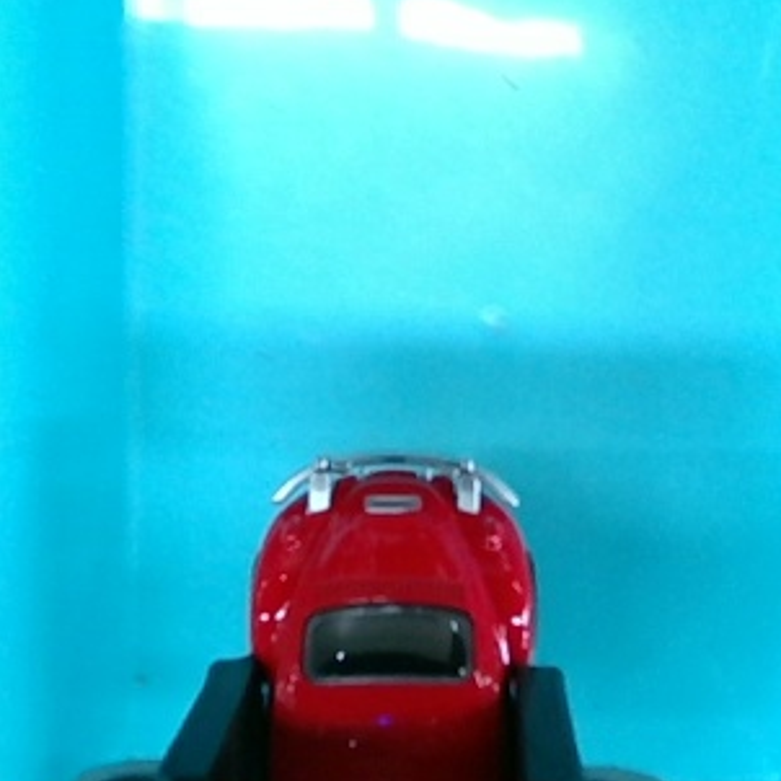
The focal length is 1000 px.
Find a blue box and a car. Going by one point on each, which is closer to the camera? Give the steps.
Blue box: pixel (627, 122), depth ≈ 29.3 cm
Car: pixel (391, 588), depth ≈ 14.5 cm
Compare the depths: 14.5 < 29.3
Closer to the camera: car
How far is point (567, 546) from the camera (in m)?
0.314
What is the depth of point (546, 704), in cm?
14.2
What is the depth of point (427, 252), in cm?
29.7
